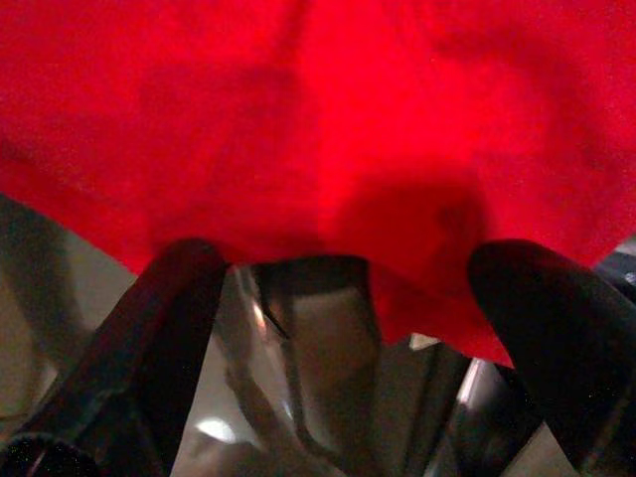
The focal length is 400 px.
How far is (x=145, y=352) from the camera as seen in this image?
0.06 metres

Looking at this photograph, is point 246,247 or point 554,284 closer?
point 554,284

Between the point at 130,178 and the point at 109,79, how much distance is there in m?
0.02

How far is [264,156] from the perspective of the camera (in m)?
0.10

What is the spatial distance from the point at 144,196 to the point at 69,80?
0.03 metres

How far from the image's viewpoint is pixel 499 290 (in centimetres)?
9.0

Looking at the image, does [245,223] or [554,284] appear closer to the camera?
[554,284]

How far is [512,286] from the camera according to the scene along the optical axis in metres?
0.09

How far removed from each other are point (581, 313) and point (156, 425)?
0.07 m

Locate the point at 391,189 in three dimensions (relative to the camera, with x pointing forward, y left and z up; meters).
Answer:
(0.099, -0.018, 0.011)

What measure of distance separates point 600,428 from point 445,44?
76 mm

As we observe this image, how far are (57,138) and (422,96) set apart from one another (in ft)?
0.26

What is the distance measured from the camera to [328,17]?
80 millimetres

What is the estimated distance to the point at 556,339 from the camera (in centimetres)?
7.1

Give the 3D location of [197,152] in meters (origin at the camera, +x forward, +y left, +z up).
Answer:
(0.095, 0.028, 0.019)

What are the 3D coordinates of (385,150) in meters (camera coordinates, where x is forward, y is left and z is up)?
(0.094, -0.016, 0.019)

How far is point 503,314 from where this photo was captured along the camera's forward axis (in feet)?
0.29

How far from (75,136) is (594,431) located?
109mm

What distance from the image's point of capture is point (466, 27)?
8.4cm

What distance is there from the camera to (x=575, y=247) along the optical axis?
0.353ft
